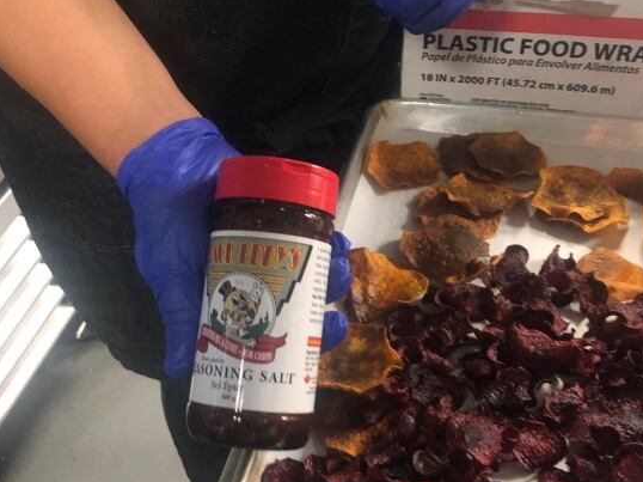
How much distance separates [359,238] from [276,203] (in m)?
0.32

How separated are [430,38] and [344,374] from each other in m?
0.40

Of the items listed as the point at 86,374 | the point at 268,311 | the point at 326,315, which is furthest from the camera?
the point at 86,374

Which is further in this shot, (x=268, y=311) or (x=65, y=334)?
(x=65, y=334)

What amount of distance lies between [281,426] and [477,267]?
0.33m

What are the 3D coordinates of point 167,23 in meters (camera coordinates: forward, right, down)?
(0.75, -0.15, -0.21)

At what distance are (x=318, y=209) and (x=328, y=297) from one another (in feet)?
0.50

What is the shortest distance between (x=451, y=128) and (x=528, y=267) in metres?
0.22

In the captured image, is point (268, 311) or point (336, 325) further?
point (336, 325)

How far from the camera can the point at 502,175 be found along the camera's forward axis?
88 centimetres

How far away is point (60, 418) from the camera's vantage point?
158 centimetres

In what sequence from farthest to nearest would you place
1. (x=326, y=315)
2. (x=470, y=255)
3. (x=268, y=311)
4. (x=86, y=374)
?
(x=86, y=374) → (x=470, y=255) → (x=326, y=315) → (x=268, y=311)

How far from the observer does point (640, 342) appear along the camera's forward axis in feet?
2.29

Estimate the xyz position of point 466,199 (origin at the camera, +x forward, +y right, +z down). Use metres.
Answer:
(0.84, 0.16, -0.05)

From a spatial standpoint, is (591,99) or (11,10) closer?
(11,10)

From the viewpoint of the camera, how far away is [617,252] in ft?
2.70

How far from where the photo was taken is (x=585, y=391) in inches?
26.8

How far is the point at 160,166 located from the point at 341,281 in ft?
0.61

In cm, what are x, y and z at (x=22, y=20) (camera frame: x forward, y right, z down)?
(66, -26, -19)

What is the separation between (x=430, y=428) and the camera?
2.12ft

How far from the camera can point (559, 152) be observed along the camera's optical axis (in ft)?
2.98

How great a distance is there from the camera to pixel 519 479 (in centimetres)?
63

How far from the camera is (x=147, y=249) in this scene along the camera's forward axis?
25.9 inches
